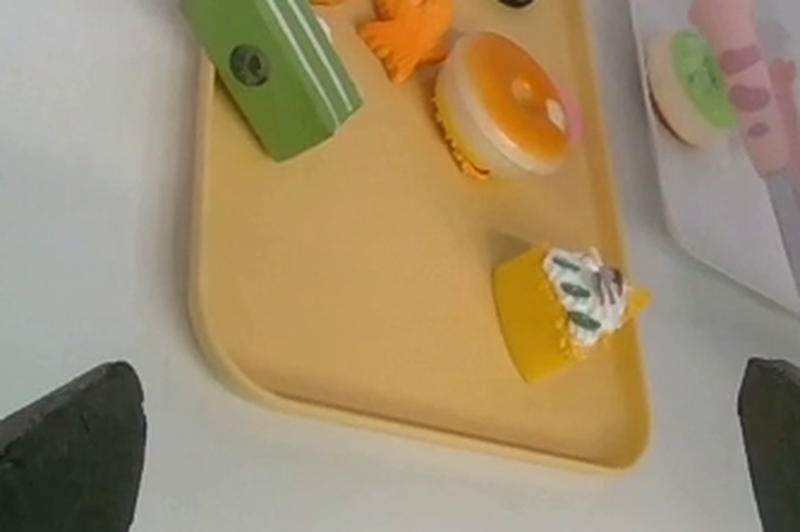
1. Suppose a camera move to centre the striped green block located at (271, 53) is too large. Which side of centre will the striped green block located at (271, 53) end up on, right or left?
right
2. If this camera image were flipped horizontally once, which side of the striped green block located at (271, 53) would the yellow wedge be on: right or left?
left
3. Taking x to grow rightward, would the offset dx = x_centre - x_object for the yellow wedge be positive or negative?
negative
